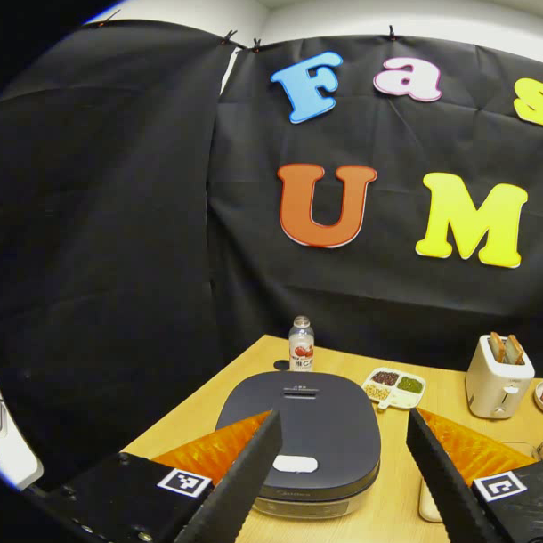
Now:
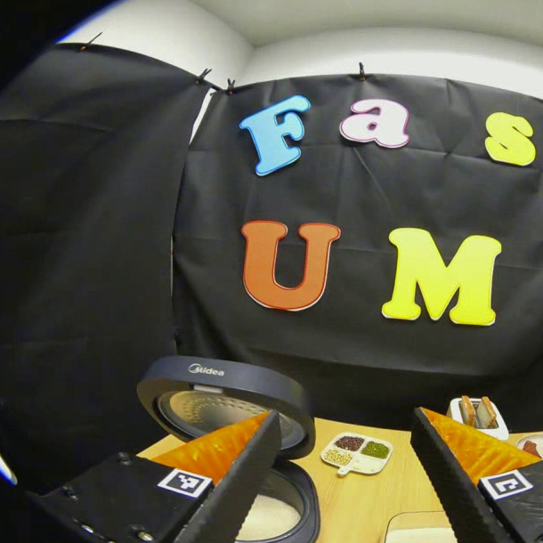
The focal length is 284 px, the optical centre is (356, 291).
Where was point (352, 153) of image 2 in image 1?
[387, 104]
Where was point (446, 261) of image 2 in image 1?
[476, 205]
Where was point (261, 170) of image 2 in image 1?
[295, 118]
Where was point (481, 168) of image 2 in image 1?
[510, 125]
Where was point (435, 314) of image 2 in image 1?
[465, 254]
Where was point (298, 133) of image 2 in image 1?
[332, 85]
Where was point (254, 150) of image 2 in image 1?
[287, 100]
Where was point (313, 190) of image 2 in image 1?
[349, 136]
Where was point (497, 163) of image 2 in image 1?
[525, 122]
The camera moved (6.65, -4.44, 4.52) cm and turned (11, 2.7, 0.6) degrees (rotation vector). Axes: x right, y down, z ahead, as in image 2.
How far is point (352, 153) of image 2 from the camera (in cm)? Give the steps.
Same point in image 1: (387, 104)
Lens distortion: too large to triangulate
Depth ~ 79.9 cm
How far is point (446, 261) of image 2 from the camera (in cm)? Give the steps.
Same point in image 1: (476, 205)
Lens distortion: too large to triangulate
Depth ~ 80.2 cm
